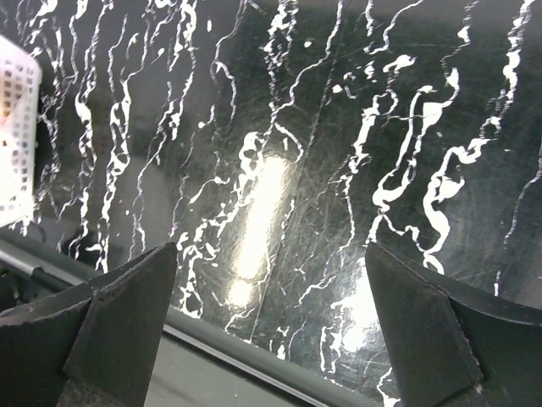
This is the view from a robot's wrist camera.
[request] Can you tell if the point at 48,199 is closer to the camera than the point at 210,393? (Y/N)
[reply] N
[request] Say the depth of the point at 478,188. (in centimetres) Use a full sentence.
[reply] The point at 478,188 lies at roughly 25.8 cm from the camera.
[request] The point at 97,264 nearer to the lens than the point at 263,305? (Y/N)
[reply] N
